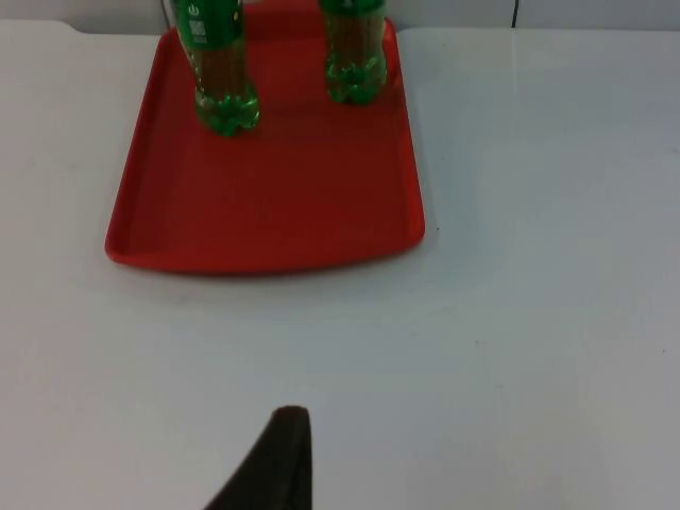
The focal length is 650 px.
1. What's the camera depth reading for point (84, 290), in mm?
around 505 millimetres
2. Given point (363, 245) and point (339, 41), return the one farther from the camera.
point (339, 41)
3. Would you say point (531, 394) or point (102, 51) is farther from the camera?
point (102, 51)
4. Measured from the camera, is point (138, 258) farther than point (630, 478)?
yes
